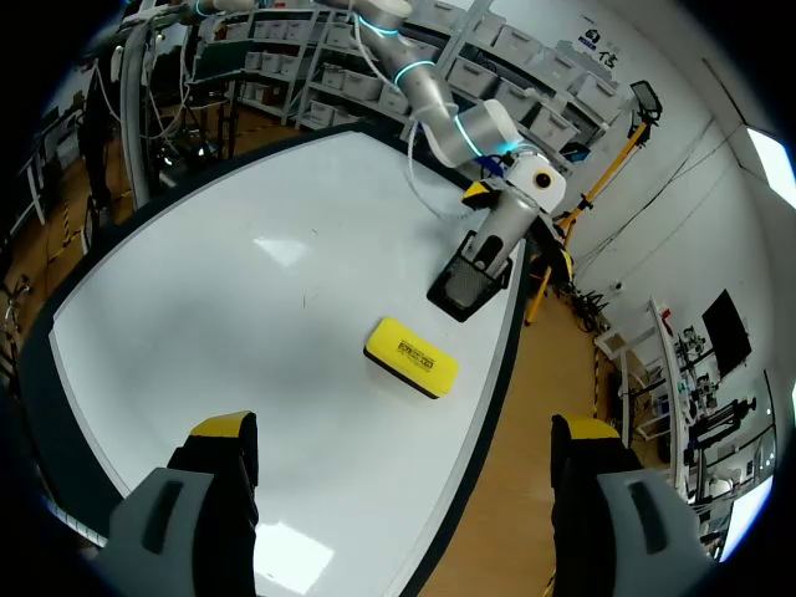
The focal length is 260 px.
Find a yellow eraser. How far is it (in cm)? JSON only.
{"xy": [416, 361], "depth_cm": 29.3}
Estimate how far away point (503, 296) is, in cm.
46.5
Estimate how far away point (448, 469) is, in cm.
25.7
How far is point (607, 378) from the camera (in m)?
1.82
